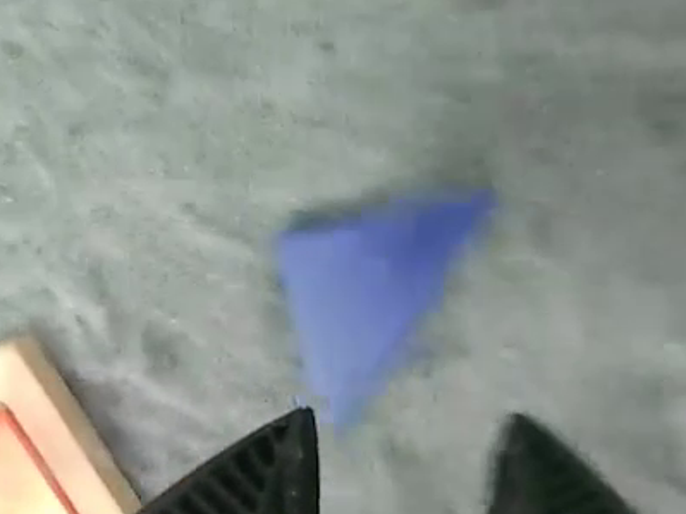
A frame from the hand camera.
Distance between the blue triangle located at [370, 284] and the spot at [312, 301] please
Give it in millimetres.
14 millimetres
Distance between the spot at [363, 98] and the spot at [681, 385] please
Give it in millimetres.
95 millimetres
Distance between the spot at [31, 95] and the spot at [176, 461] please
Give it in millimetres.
88 millimetres
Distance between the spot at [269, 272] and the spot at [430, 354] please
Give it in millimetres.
41 millimetres
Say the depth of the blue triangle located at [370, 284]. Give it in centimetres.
17.3 centimetres
